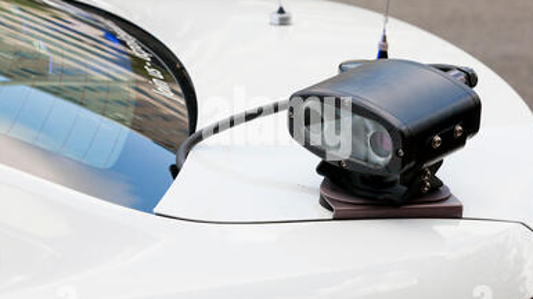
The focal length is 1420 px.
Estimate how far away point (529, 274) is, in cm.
139.9
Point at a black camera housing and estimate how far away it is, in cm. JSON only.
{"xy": [407, 121], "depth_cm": 133.8}
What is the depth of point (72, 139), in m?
1.482
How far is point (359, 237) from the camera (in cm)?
138.2
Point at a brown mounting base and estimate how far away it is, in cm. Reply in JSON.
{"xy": [377, 211], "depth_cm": 140.3}
